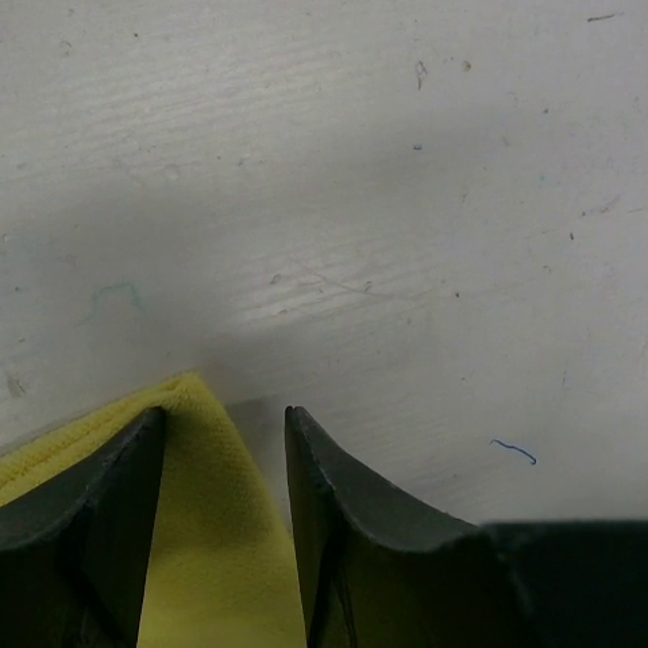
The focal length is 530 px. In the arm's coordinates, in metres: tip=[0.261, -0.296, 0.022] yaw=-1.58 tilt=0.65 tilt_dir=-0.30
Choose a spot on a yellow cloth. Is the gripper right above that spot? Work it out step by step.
Yellow cloth: pixel (223, 567)
Where the gripper would land: (221, 406)
Error right in the picture ≈ 0.000 m
Error up in the picture ≈ -0.054 m
Picture right, in the arm's axes = (cos(yaw), sin(yaw)) = (cos(-1.58), sin(-1.58)) = (-0.009, -1.000)
Picture up, in the arm's axes = (-sin(yaw), cos(yaw)) = (1.000, -0.009)
Move = error right × picture right + error up × picture up = 0.000 × (-0.009, -1.000) + (-0.054) × (1.000, -0.009) = (-0.054, 0.000) m
Target = tip + move = (0.261, -0.296) + (-0.054, 0.000) = (0.207, -0.296) m
Length of the move = √((-0.054)² + 0.000²) = 0.054 m
Lined up (within 0.02 m)? 0.054 ≥ 0.02, so no
